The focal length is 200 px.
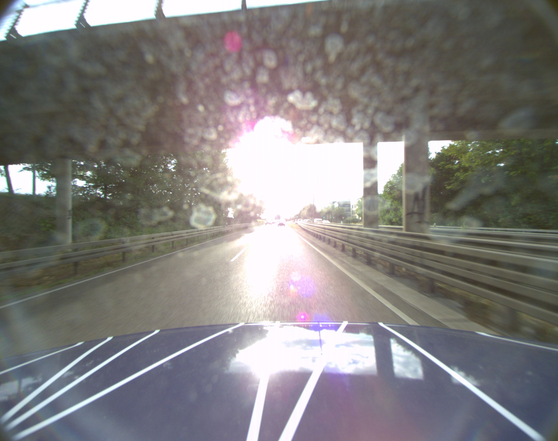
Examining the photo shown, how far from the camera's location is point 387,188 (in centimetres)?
3349

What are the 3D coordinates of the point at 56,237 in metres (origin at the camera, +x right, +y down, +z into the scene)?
(-11.56, 0.90, 10.33)

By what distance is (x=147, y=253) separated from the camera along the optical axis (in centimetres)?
1308

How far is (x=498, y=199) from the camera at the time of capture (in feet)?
59.5

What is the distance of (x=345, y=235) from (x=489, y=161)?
15.7 m

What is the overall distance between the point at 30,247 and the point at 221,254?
8009 millimetres

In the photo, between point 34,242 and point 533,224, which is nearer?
point 34,242

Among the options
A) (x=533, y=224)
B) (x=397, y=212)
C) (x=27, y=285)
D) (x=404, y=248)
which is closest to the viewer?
(x=404, y=248)

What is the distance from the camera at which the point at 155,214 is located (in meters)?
16.9

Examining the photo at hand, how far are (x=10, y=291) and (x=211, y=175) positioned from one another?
70.5 feet

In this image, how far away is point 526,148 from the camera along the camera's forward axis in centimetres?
1438

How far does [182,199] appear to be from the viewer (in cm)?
2451

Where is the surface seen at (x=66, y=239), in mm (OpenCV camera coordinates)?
(-9937, 872, 9311)

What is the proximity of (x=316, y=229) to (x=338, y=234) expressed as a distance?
5.56 metres

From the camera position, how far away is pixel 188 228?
22204mm

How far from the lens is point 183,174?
912 inches

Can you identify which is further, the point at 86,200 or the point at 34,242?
the point at 86,200

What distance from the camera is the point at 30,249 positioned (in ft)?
27.8

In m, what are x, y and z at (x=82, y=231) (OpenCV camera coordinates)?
(-11.15, 0.61, 11.28)

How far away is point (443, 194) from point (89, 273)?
29.6m

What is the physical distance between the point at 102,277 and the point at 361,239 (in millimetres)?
8245

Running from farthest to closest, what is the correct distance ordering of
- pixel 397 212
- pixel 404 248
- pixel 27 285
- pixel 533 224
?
pixel 397 212 → pixel 533 224 → pixel 27 285 → pixel 404 248

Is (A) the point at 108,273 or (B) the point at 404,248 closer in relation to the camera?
(B) the point at 404,248
